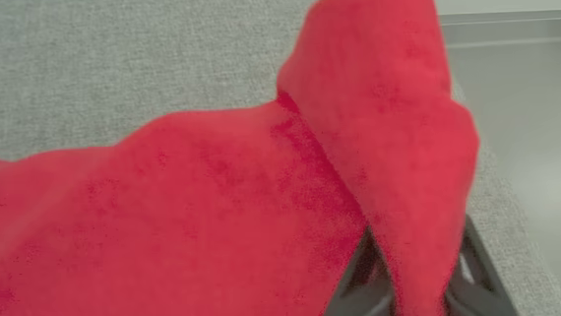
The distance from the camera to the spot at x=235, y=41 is 267 millimeters.
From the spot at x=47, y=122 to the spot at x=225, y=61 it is 81 millimeters.
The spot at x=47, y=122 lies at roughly 228 millimeters from the camera.
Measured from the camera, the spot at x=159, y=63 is 253 millimeters away.
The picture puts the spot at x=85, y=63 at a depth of 250 millimeters.
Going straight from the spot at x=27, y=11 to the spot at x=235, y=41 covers 99 millimeters.
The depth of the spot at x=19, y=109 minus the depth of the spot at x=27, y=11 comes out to -39 millimeters.
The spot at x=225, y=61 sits 256 millimeters from the camera.
